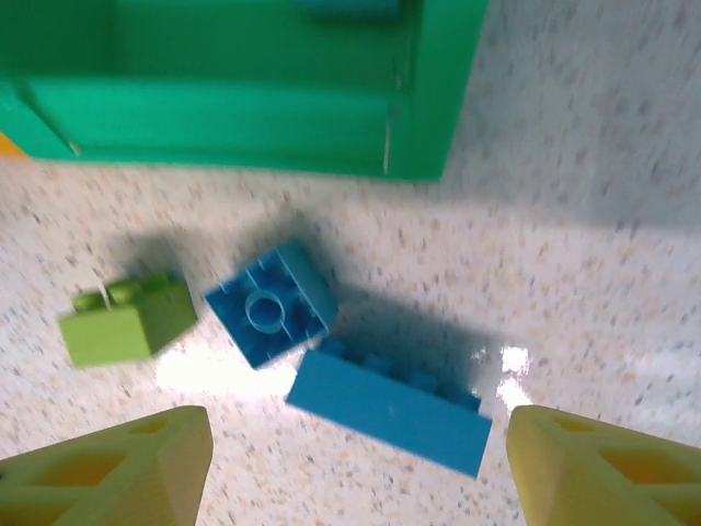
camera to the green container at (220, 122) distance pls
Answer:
It's 10.8 cm away.
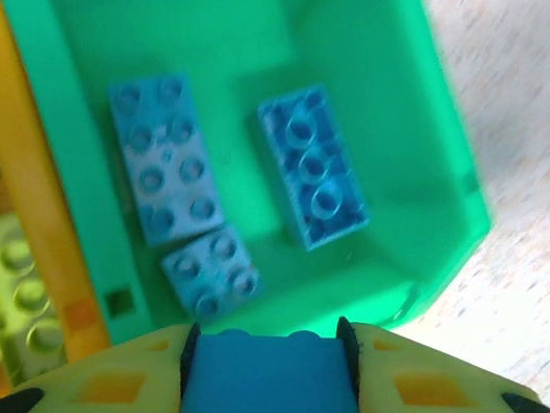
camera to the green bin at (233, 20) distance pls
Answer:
It's 18.9 cm away.
